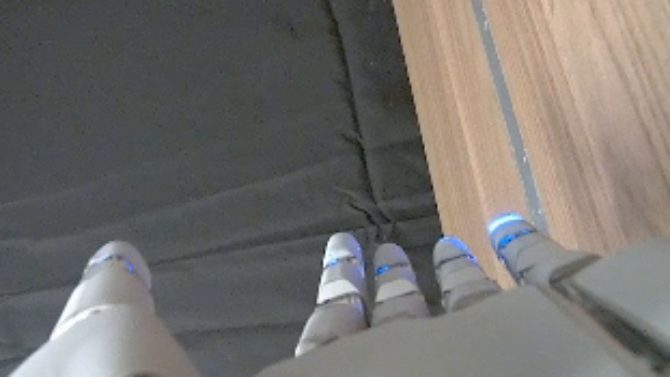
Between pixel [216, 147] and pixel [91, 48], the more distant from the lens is pixel [91, 48].
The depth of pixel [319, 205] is 69 cm.
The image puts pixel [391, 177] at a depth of 68 cm.
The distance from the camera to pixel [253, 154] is 73 cm.
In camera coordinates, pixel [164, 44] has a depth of 83 cm.
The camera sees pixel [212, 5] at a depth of 83 cm.
